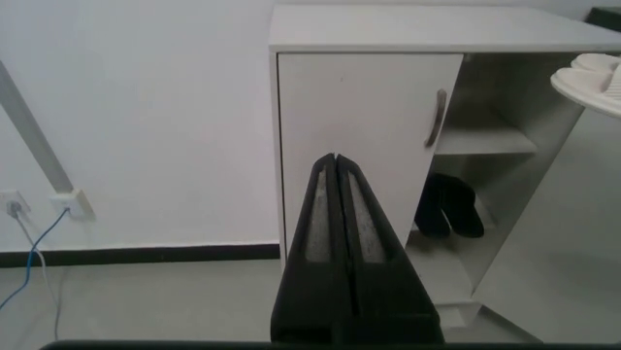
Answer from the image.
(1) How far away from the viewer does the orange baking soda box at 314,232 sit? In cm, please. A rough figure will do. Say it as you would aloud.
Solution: Not in view.
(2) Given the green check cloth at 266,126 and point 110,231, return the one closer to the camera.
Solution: Not in frame.
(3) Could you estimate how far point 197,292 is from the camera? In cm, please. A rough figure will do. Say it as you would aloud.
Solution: Ninety-five centimetres.
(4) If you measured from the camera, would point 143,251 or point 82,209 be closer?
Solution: Point 82,209.
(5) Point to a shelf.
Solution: 485,141
